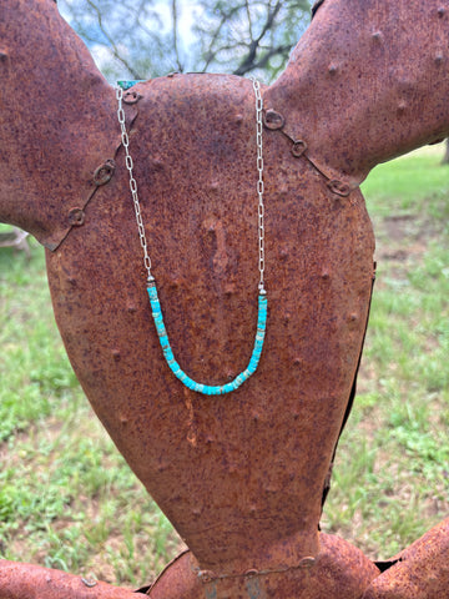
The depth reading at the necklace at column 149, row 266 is 50 cm.
